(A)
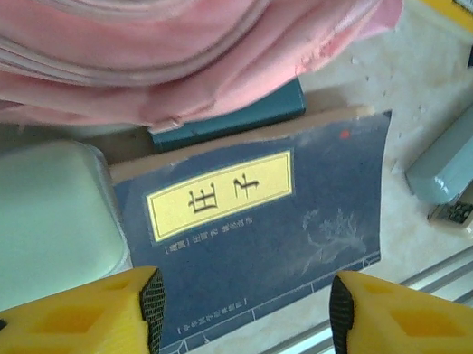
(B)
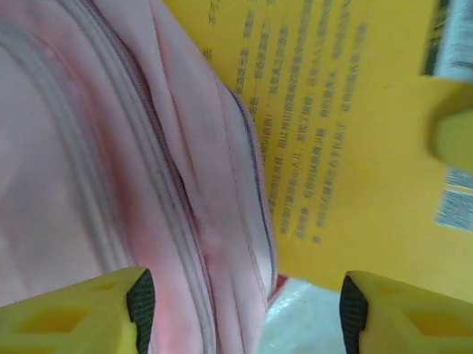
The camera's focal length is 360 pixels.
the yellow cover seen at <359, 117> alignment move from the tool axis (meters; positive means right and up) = [+0.041, +0.028]
